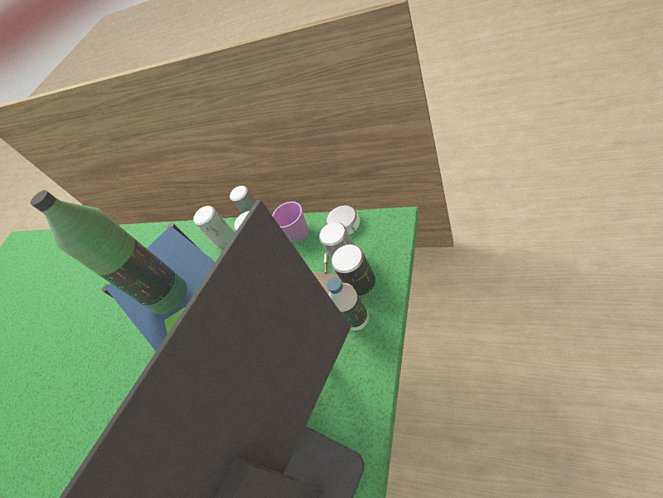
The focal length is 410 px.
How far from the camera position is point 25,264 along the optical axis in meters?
1.526

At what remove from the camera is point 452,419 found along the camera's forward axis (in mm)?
1307

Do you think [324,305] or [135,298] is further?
[135,298]

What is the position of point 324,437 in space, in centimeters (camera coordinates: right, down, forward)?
(-1.4, 36.2, 78.8)

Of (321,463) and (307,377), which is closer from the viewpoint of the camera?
(307,377)

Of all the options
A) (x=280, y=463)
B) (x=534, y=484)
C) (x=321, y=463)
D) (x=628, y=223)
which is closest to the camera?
(x=280, y=463)

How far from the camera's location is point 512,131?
75.33 inches

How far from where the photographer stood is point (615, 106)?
179.3 cm

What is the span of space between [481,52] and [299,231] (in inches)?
74.40

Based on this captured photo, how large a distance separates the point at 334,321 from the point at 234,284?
271mm

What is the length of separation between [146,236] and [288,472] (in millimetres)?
924

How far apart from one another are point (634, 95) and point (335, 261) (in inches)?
68.39

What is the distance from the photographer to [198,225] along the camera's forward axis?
112.0 cm

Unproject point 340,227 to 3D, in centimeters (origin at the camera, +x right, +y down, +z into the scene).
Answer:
(2.0, -4.8, 93.0)

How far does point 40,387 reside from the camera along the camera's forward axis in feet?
3.731

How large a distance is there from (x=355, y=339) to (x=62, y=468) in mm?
755

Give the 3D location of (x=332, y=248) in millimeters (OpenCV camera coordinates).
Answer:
(3, -1, 923)

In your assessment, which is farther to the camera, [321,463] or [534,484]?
[534,484]

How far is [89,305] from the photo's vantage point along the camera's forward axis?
4.150 feet

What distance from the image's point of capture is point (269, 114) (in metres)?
1.288

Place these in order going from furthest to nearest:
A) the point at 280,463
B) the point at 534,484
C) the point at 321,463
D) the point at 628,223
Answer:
the point at 628,223 > the point at 534,484 > the point at 321,463 > the point at 280,463

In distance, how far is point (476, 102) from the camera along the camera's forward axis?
6.926 ft

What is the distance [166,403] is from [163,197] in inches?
60.37
